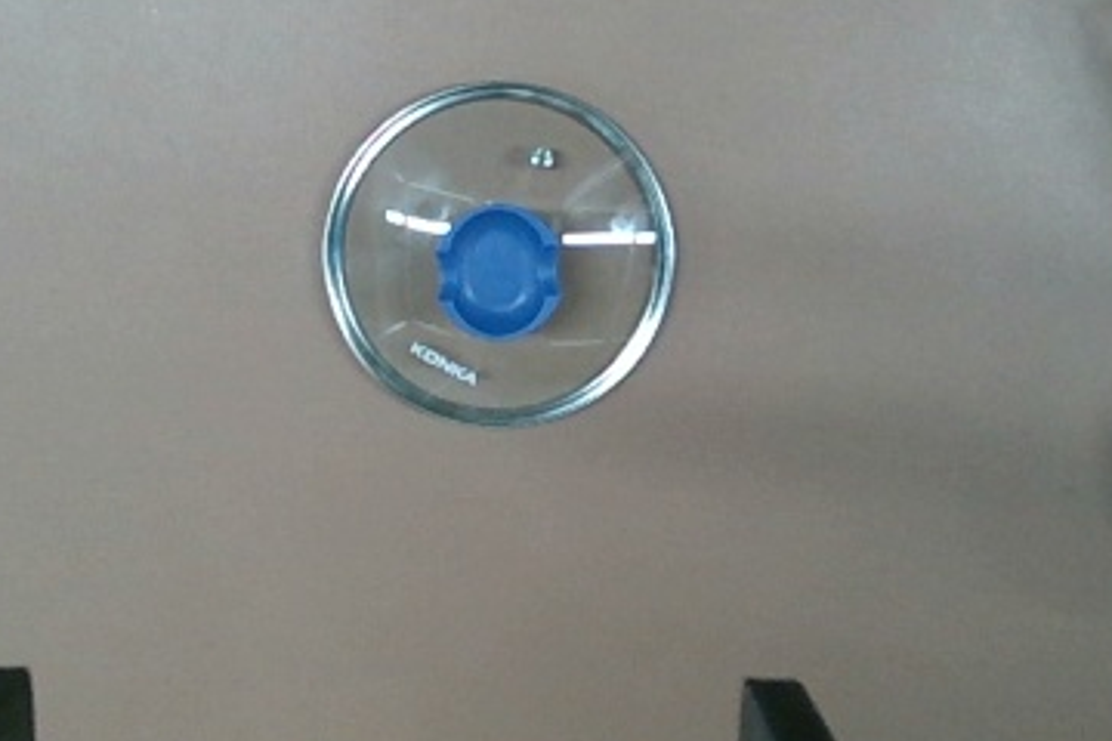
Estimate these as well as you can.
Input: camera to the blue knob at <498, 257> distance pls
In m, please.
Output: 0.541
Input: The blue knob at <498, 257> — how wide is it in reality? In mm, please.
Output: 52
